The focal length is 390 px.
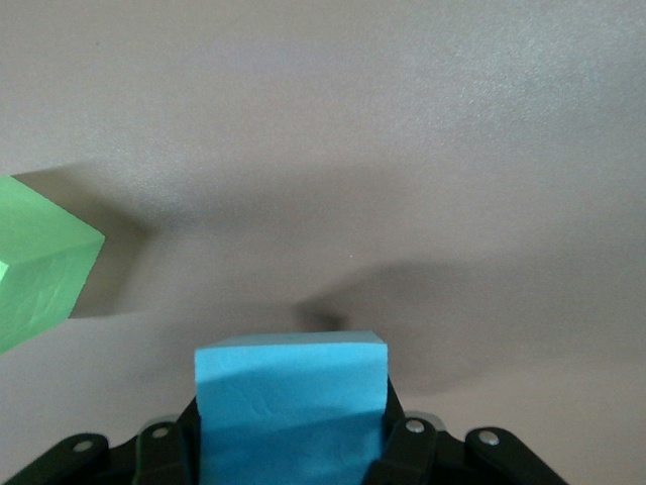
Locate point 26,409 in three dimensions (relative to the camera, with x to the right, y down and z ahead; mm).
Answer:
(-193, 107, 250)

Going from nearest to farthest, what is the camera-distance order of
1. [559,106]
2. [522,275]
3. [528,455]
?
1. [528,455]
2. [559,106]
3. [522,275]

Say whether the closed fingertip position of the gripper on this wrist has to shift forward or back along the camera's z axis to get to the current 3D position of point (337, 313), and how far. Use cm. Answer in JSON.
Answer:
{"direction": "forward", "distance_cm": 4.7}

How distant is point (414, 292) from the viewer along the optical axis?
20.4cm

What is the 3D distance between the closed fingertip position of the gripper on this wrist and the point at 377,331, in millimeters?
62

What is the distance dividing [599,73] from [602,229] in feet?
0.23

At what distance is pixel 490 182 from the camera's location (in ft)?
0.61

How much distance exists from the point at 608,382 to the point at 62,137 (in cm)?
31.6

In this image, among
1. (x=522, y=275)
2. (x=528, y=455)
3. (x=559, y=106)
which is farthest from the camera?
(x=522, y=275)

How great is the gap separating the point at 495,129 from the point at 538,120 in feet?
0.06

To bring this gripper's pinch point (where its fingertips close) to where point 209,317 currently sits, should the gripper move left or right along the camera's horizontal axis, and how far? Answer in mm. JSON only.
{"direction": "left", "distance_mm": 55}

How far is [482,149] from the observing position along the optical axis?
18.3 cm

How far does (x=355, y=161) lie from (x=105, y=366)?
19.3cm

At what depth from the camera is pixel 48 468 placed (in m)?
0.10

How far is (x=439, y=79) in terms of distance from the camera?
17.8cm

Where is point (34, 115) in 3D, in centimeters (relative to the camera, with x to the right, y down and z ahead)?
(-15.2, -6.7, 20.2)

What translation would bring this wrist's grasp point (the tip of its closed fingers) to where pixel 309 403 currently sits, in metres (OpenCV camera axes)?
(0.006, -0.013, -0.048)

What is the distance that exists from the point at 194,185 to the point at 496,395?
0.20 metres

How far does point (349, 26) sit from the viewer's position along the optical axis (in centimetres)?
17.7

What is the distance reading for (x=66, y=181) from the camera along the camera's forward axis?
0.686ft

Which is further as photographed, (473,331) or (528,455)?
(473,331)

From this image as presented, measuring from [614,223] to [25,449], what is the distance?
37.5cm

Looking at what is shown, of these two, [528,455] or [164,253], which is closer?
[528,455]

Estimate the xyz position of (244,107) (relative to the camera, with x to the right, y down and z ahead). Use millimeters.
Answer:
(-39, -67, 190)

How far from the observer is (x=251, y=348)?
4.55 inches

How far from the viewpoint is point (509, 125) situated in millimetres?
180

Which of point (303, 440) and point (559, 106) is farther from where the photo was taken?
point (559, 106)
